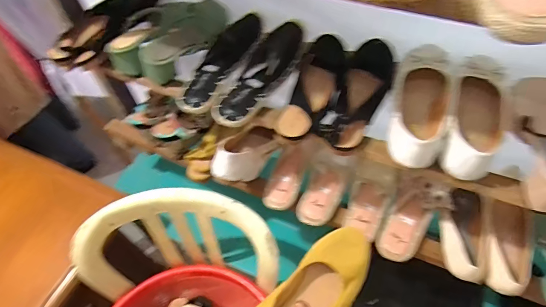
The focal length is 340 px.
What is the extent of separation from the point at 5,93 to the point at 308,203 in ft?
3.340

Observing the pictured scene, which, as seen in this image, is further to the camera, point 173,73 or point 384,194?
point 384,194

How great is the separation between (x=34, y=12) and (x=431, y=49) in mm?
1041

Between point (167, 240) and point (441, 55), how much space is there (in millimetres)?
689

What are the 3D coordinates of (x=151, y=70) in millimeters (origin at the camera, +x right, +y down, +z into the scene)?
(-215, -148, 604)

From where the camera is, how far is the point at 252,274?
34.92 inches

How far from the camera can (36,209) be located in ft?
2.871

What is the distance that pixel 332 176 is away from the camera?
2.350 ft

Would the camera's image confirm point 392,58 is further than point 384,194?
No

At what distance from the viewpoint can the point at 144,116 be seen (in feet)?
2.464

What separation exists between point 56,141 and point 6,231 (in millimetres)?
1060

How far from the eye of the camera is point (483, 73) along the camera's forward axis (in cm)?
53.0

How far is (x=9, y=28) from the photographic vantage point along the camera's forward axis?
0.935 meters

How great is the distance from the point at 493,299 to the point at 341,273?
48.4cm

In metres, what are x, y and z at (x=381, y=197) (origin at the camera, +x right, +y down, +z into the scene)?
(0.217, 0.089, 0.683)

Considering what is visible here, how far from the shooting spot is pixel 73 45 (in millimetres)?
658

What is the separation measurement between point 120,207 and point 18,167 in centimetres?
42.5

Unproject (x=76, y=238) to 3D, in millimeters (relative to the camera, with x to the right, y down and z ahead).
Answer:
(-405, 177, 703)

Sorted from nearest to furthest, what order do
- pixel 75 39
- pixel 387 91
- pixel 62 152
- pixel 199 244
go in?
pixel 387 91 < pixel 75 39 < pixel 199 244 < pixel 62 152

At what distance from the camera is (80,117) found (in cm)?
172.9

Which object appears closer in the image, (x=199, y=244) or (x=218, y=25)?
(x=218, y=25)

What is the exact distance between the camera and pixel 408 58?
0.566 m

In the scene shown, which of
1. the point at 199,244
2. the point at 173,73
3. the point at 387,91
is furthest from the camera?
the point at 199,244
